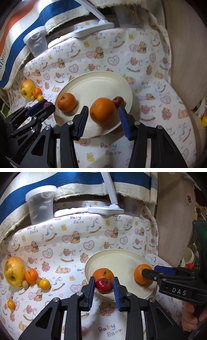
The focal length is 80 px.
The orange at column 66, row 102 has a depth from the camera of 16.3 cm.
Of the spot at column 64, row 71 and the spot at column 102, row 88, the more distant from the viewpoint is the spot at column 64, row 71.
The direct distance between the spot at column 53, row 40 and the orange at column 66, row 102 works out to 31.0 cm.
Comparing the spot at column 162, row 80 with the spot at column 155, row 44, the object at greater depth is the spot at column 162, row 80.
